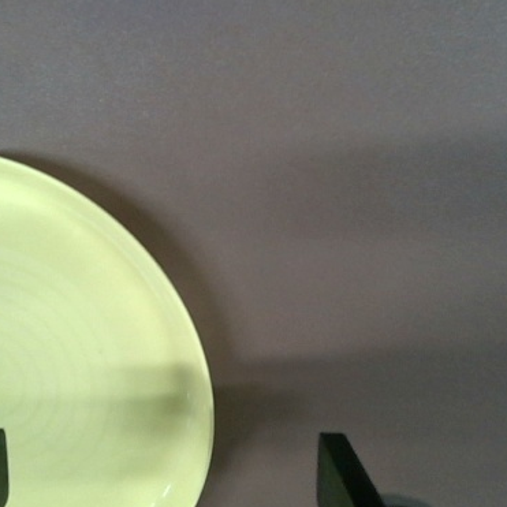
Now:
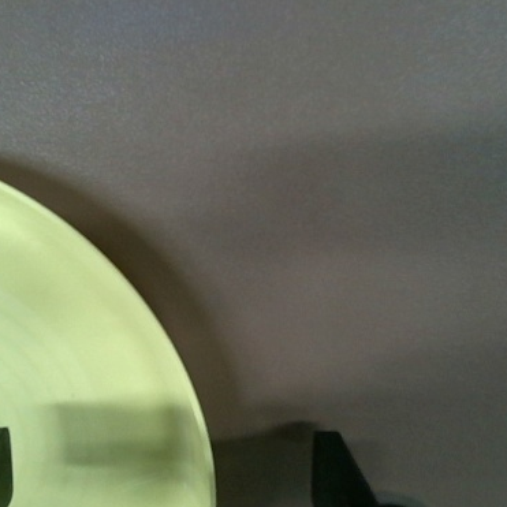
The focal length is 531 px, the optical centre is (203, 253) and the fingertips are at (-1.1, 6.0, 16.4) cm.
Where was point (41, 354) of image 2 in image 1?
[76, 318]
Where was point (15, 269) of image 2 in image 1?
[58, 248]
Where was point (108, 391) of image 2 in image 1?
[130, 349]
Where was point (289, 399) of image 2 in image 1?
[283, 359]
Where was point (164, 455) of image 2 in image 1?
[172, 405]
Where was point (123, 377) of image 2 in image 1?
[143, 339]
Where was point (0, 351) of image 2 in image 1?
[42, 315]
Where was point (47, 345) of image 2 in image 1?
[81, 310]
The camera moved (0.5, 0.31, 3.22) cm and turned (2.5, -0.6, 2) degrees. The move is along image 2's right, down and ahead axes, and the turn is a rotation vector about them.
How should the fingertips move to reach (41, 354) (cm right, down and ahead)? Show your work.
In image 1: (76, 318)
Lens distortion: small
Corrected for the turn = (76, 318) rotated by (-2.5, 0.6, -2) degrees = (84, 346)
Shift in x = 84 − 41 = 43 px
Pixels from centre = 84 − 203 = -119 px
Depth = (focal length × move right − pixels from centre × move ahead) / shift = (531 × 0.5 − (-119) × 3.22) / 43 = (265.5 − (-383.18)) / 43 = 648.68 / 43 = 15.1 cm
Right of the camera = (x − centre x) × depth / focal length = (41 − 203) × 15.1 / 531 = -4.6 cm
Down from the camera = (y − centre y) × depth / focal length = (354 − 253) × 15.1 / 531 = 2.9 cm
Offset = (right, down, depth) − fingertips = (-4.6, 2.9, 15.1) − (-1.1, 6.0, 16.4) = (-3.5, -3.1, -1.3) cm
Between the fingers? no
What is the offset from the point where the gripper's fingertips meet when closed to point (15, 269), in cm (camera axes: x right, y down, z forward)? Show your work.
In image 1: (58, 248)
Lens distortion: small
Corrected for the turn = (58, 248) rotated by (-2.5, 0.6, -2) degrees = (64, 276)
Shift in x = 64 − 15 = 49 px
Pixels from centre = 64 − 203 = -139 px
Depth = (focal length × move right − pixels from centre × move ahead) / shift = (531 × 0.5 − (-139) × 3.22) / 49 = (265.5 − (-447.58)) / 49 = 713.08 / 49 = 14.6 cm
Right of the camera = (x − centre x) × depth / focal length = (15 − 203) × 14.6 / 531 = -5.2 cm
Down from the camera = (y − centre y) × depth / focal length = (269 − 253) × 14.6 / 531 = 0.4 cm
Offset = (right, down, depth) − fingertips = (-5.2, 0.4, 14.6) − (-1.1, 6.0, 16.4) = (-4.1, -5.6, -1.8) cm
Between the fingers? no
